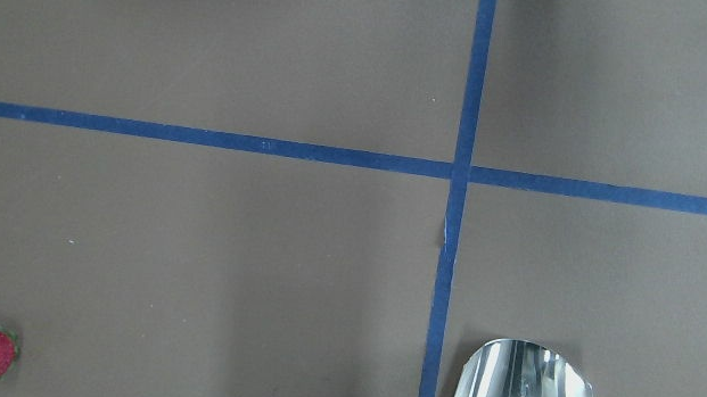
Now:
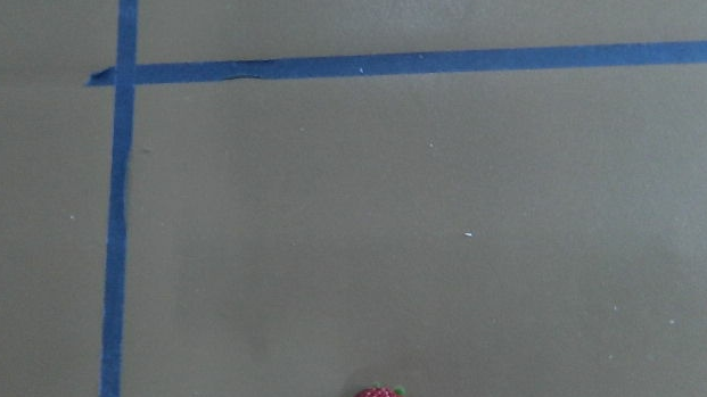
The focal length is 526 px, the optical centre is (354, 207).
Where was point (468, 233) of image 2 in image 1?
[71, 241]
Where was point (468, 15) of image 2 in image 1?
[96, 88]
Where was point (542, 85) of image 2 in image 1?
[134, 148]
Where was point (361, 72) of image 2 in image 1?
[22, 117]
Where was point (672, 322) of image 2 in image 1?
[184, 321]
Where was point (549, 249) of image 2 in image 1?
[118, 260]
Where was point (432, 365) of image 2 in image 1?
[35, 321]
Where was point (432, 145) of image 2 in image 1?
[58, 176]
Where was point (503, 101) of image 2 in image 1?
[108, 154]
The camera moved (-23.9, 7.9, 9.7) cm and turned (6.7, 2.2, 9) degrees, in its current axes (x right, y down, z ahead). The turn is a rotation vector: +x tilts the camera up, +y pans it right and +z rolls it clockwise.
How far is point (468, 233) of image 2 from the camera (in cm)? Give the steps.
Same point in image 1: (71, 241)
Lens distortion: small
With the camera's turn undone = (71, 241) rotated by (-6.7, -2.2, -9) degrees = (53, 352)
Disparity in x = 53 − 468 = -415 px
Pixels from centre = 53 − 354 = -301 px
Depth = (focal length × move right − pixels from centre × move ahead) ÷ disparity = (526 × (-23.9) − (-301) × 9.7) ÷ (-415) = (-12571.4 − (-2919.7)) ÷ (-415) = -9651.7 ÷ (-415) = 23.3 cm
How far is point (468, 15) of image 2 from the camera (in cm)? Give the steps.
Same point in image 1: (96, 88)
Lens distortion: small
With the camera's turn undone = (96, 88) rotated by (-6.7, -2.2, -9) degrees = (64, 193)
Disparity in x = 64 − 468 = -404 px
Pixels from centre = 64 − 354 = -290 px
Depth = (focal length × move right − pixels from centre × move ahead) ÷ disparity = (526 × (-23.9) − (-290) × 9.7) ÷ (-404) = (-12571.4 − (-2813)) ÷ (-404) = -9758.4 ÷ (-404) = 24.2 cm
